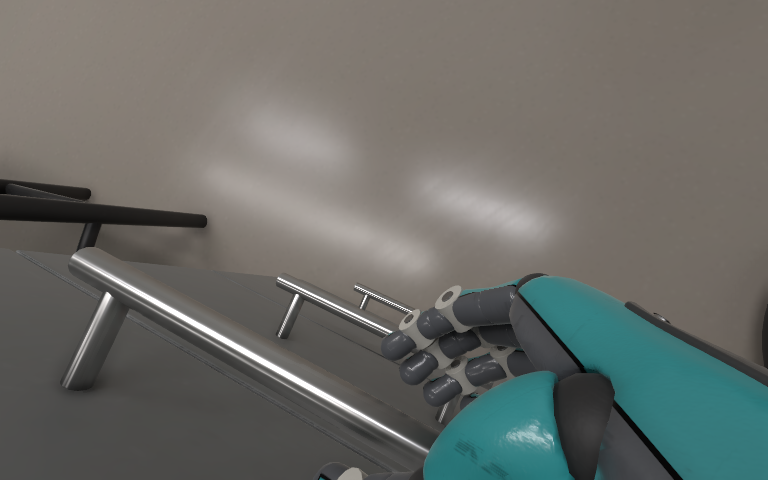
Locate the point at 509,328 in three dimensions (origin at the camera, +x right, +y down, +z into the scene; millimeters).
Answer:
(36, 25, 102)

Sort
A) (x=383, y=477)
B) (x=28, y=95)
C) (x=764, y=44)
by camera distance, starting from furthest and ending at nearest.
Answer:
(x=28, y=95) > (x=764, y=44) > (x=383, y=477)

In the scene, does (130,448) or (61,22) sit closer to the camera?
(130,448)

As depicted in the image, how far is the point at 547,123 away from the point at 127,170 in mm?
857

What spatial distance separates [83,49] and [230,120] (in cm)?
46.8

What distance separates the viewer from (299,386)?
0.337 ft

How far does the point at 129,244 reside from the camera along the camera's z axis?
75.2 centimetres

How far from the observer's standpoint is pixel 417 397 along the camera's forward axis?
0.27 m

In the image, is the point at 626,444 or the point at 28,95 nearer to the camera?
the point at 626,444

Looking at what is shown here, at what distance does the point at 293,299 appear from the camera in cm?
26.6

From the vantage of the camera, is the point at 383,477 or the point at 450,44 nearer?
the point at 383,477

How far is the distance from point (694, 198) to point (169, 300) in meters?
0.71

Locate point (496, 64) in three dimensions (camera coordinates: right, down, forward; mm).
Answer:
(204, -318, 651)

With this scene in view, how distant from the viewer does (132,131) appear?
2.611 ft

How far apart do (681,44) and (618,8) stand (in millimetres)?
119

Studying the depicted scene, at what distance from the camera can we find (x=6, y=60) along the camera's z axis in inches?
35.91

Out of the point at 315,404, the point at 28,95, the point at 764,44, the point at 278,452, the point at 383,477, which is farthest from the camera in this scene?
the point at 28,95

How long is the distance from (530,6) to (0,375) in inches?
32.05

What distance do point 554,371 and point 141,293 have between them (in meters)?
0.12

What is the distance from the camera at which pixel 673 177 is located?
1.854ft

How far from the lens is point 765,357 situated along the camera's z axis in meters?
0.48

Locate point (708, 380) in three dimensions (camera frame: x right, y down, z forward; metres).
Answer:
(0.038, 0.016, 0.042)

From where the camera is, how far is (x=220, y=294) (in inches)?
12.24
